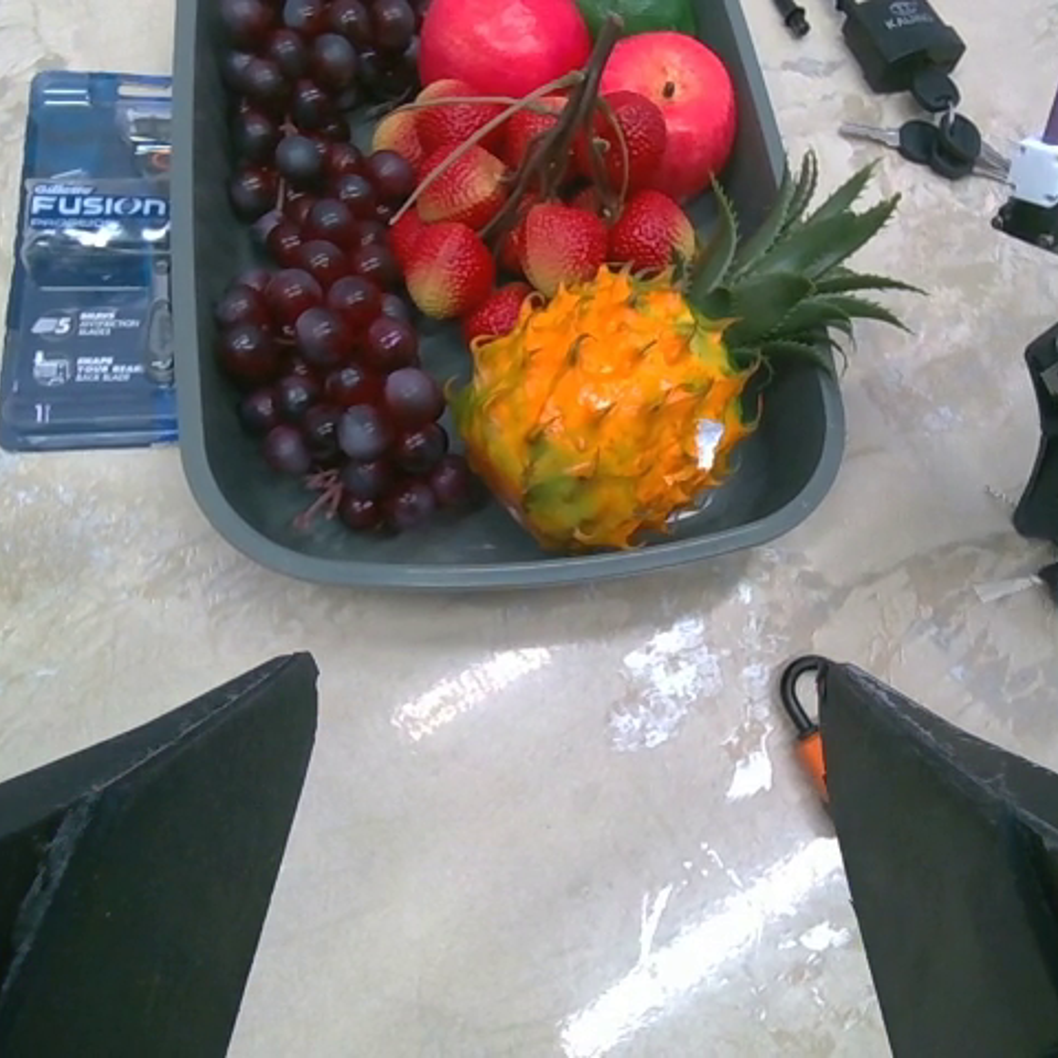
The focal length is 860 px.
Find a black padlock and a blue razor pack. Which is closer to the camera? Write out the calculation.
Black padlock: pixel (898, 38), depth ≈ 48.1 cm
Blue razor pack: pixel (91, 358), depth ≈ 36.5 cm
Comparison: 36.5 < 48.1
Closer to the camera: blue razor pack
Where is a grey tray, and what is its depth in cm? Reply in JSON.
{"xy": [790, 461], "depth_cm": 37.2}
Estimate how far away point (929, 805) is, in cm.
9.7
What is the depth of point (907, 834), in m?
0.103
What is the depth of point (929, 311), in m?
0.455
